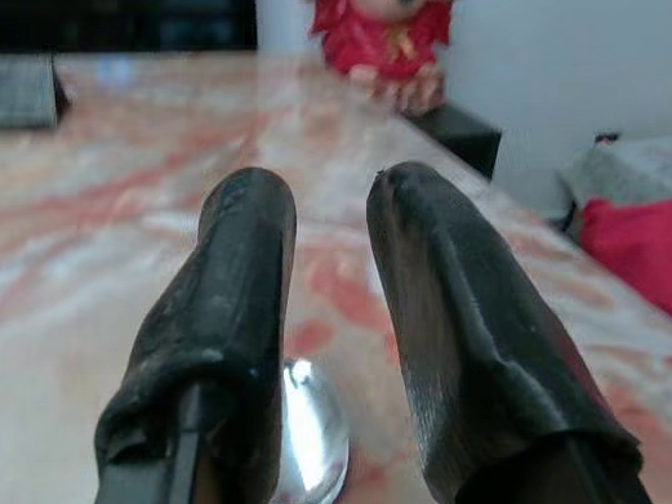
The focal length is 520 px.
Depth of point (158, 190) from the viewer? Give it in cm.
36.1 cm
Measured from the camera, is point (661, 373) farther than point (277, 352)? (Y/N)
Y
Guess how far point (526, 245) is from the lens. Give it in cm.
33.8 cm
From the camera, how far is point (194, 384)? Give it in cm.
6.9 cm
